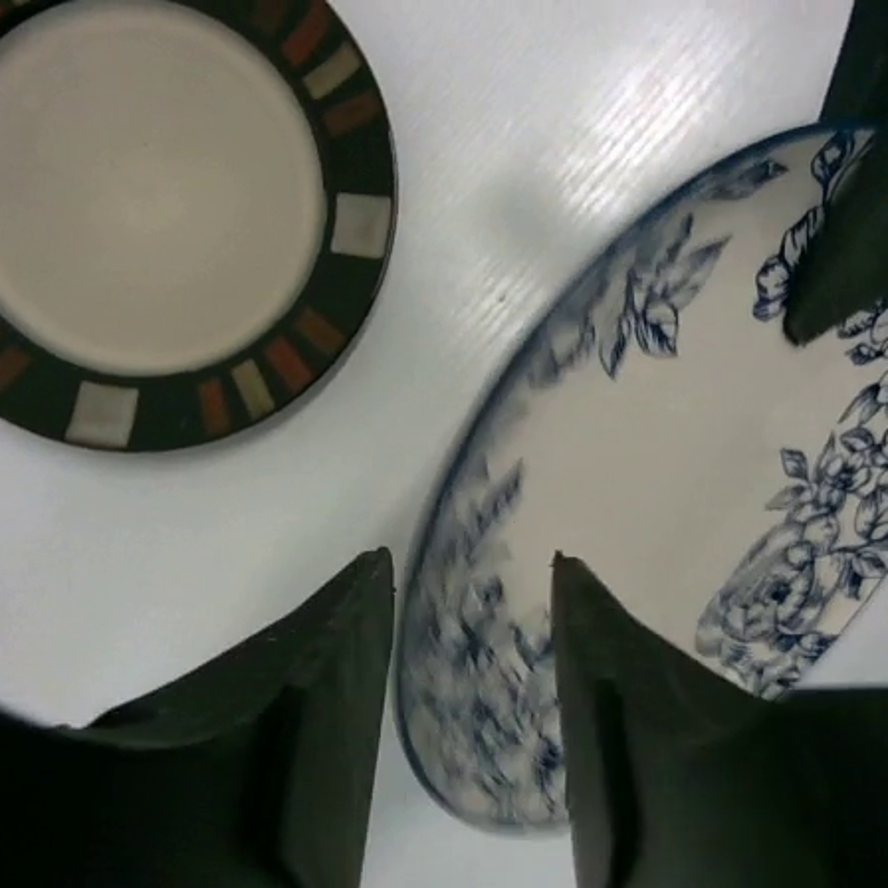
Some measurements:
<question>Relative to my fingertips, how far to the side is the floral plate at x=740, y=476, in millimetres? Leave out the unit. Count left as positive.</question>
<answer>-78</answer>
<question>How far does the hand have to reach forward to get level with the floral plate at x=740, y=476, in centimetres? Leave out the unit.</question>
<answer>7</answer>
